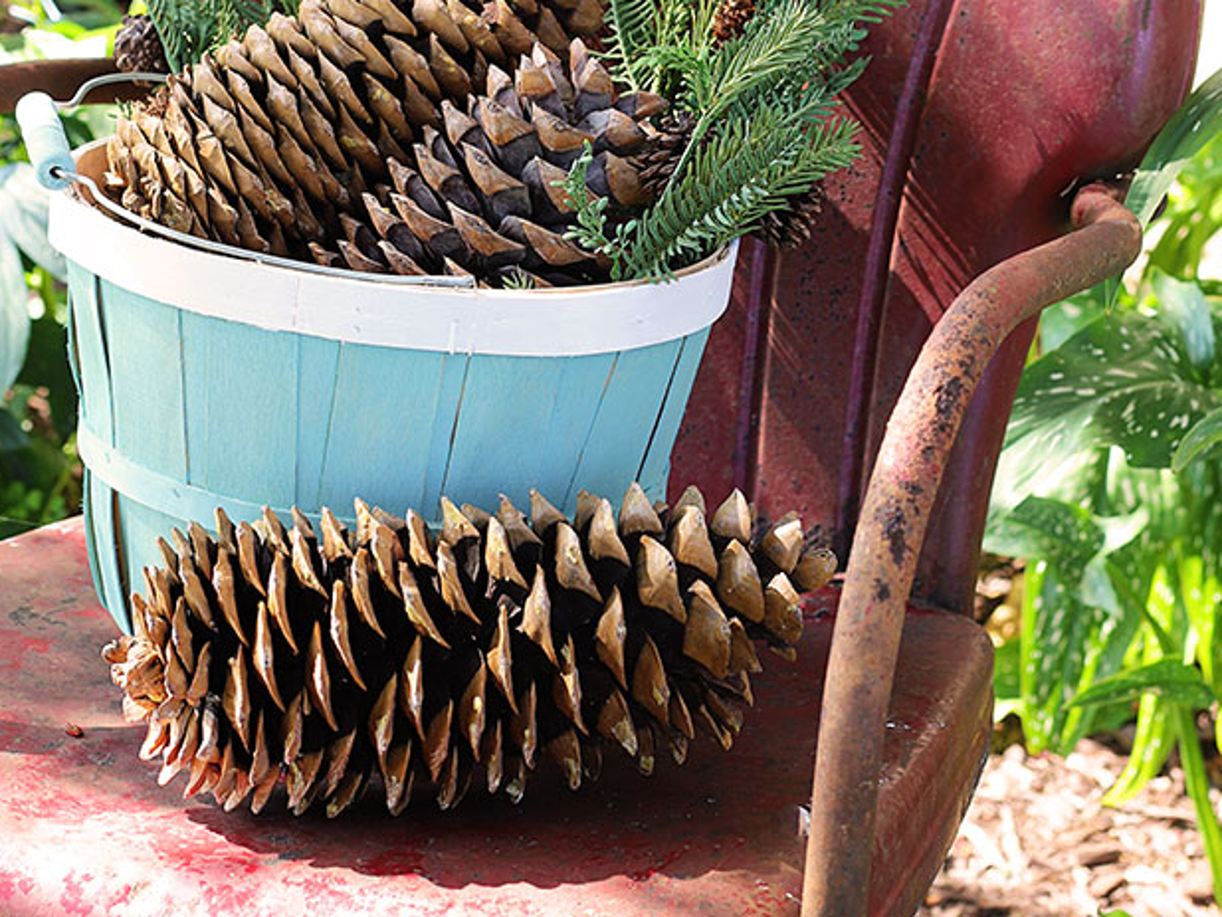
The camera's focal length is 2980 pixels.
i need the depth for the pine cone leaning on basket located at <458, 644>
(Unit: m) Return JSON.

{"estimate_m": 1.28}

Estimate the true distance between the teal bushel basket located at <339, 379> and the pine cone leaning on basket located at <458, 644>. (Unit: m) Return JSON.

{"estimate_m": 0.13}

Would the teal bushel basket located at <339, 379> be more than 3 m from the camera in this shot? Return JSON.

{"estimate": false}

For this image, determine the depth of pixel <694, 702>. (Unit: m) Return JSON.

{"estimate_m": 1.30}

Tell me the distance between pixel <343, 601> and pixel <206, 103>. (Unit: m) Return JSON.

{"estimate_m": 0.25}

Give the depth of pixel <206, 103> relative to the camera. (Unit: m) Return JSON.

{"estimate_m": 1.36}

Between pixel <733, 900> and pixel <694, 702>, how far is it in m? Return JSON.

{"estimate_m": 0.09}

What's the distance from my viewpoint to pixel <343, 601> in m? Return JSON.

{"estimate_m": 1.26}

